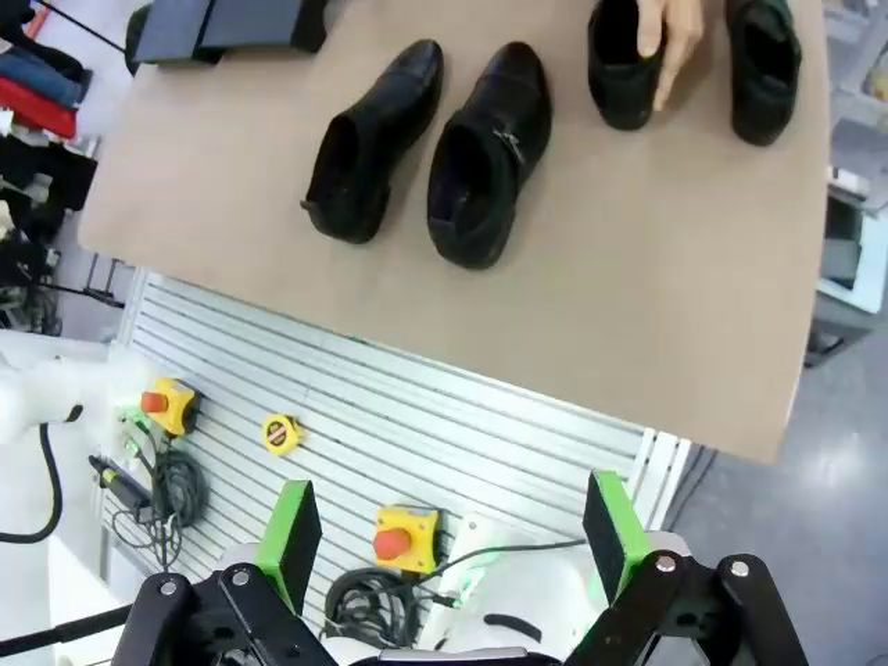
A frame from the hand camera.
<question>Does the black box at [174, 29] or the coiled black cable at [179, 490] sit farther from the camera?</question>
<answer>Comparing the black box at [174, 29] with the coiled black cable at [179, 490], the object at greater depth is the coiled black cable.</answer>
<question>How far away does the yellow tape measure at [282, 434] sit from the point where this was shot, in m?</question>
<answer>In this image, the depth of the yellow tape measure at [282, 434] is roughly 0.722 m.</answer>
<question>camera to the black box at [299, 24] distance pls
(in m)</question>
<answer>The distance from the camera to the black box at [299, 24] is 0.534 m.</answer>
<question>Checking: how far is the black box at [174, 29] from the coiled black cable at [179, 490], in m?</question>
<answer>The coiled black cable at [179, 490] lies at a distance from the black box at [174, 29] of about 0.793 m.</answer>
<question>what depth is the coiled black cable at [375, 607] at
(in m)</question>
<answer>The depth of the coiled black cable at [375, 607] is 0.646 m.</answer>
